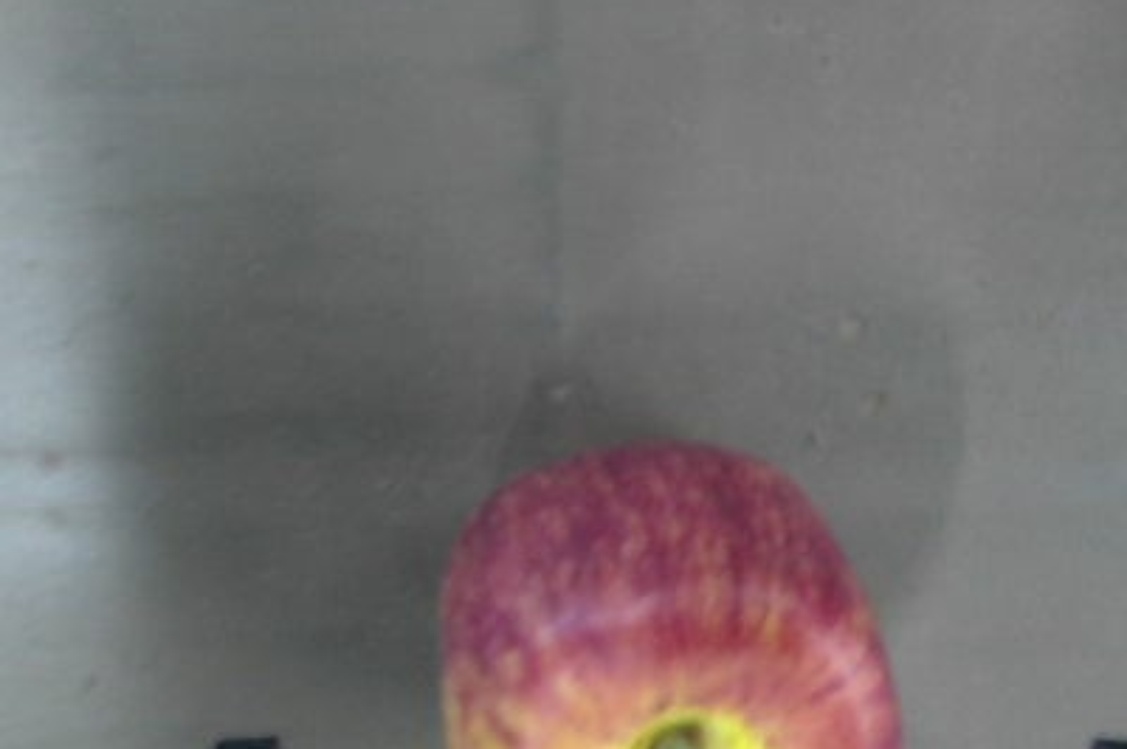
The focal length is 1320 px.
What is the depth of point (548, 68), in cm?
21.0
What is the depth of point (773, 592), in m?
0.17
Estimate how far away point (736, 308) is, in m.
0.22
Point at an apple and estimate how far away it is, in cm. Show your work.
Position in the image: (674, 736)
Edge pixels: (443, 701), (891, 685)
Apparent size = sqrt((891 - 443)^2 + (701 - 685)^2) = 448 px
Physical size ≈ 6.1 cm
Distance = focal length * physical size / apparent size = 1320 * 6.1 / 448 = 18.0 cm
